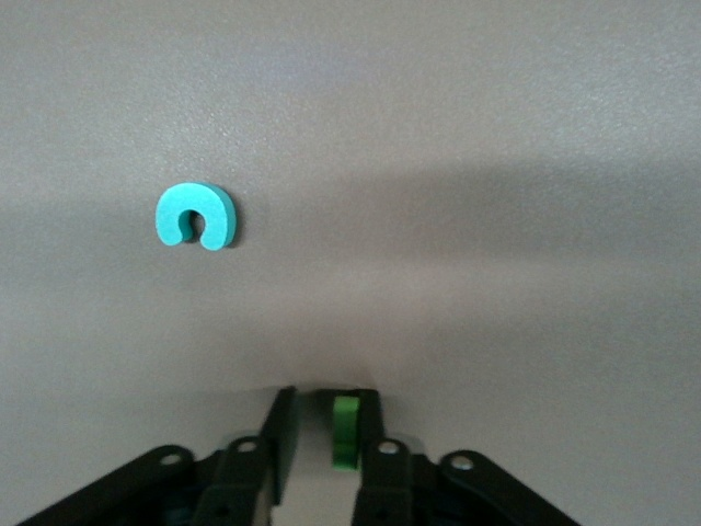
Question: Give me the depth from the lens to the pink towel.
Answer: I can't spot any pink towel.

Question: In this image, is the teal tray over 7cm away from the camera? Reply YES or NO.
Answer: I don't see the teal tray anywhere in the frame.

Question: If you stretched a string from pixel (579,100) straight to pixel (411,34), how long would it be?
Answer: 5.6cm.

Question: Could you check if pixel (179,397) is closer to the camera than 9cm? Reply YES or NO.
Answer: NO.

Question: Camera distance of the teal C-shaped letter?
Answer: 14.4cm.

